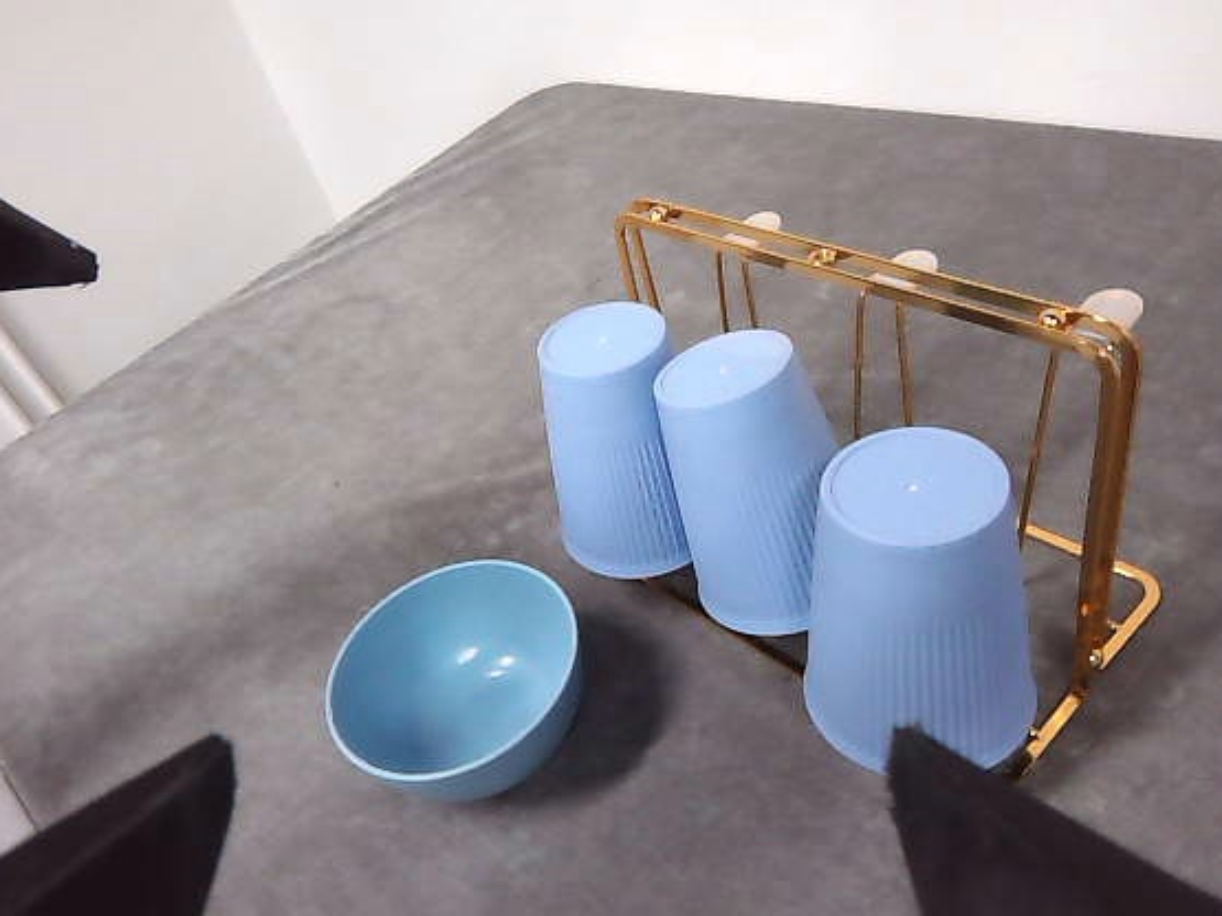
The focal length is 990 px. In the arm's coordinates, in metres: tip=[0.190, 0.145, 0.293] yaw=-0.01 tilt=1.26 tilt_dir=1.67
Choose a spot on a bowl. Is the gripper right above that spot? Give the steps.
Bowl: pixel (452, 681)
Going straight down, the gripper lands: below the image
Gap right in the image ≈ -0.137 m
Gap up in the image ≈ 0.254 m
Image right, in the arm's axes = (cos(yaw), sin(yaw)) = (cos(-0.01), sin(-0.01)) = (1.000, -0.010)
Image up, in the arm's axes = (-sin(yaw), cos(yaw)) = (0.010, 1.000)
Move = gap right × image right + gap up × image up = -0.137 × (1.000, -0.010) + 0.254 × (0.010, 1.000) = (-0.134, 0.255) m
Goal = tip + move = (0.190, 0.145) + (-0.134, 0.255) = (0.056, 0.400) m
Distance to move = √((-0.134)² + 0.255²) = 0.288 m
Lined up (within 0.02 m)? 0.288 ≥ 0.02, so no
